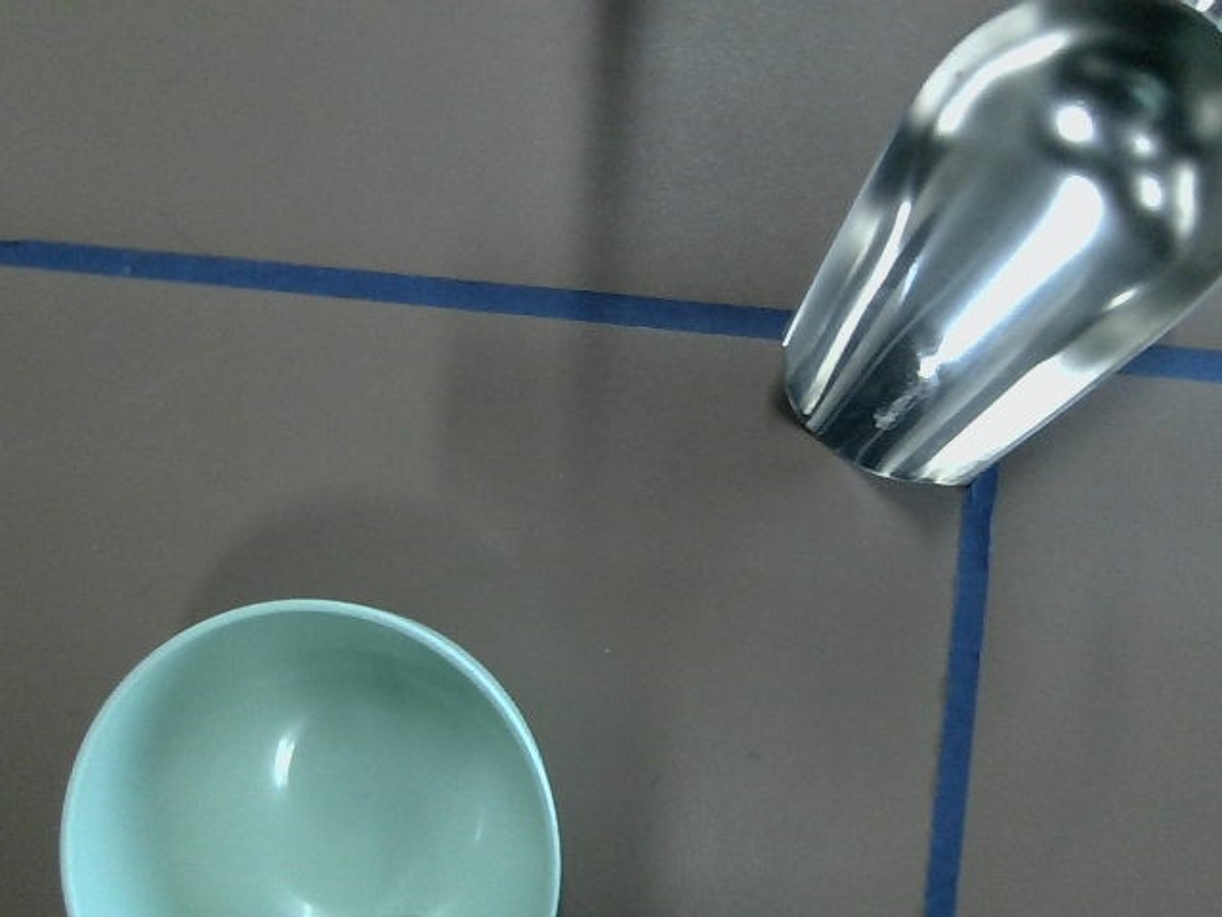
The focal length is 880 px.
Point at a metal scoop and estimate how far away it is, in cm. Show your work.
Pixel: (1028, 237)
Endpoints: (890, 145), (1179, 319)
Apparent size = sqrt((1179 - 890)^2 + (319 - 145)^2) = 337 px
Physical size ≈ 9.6 cm
Depth = focal length * physical size / apparent size = 880 * 9.6 / 337 = 25.1 cm
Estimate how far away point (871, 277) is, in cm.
26.8
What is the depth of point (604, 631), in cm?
29.0
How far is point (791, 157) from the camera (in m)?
0.288
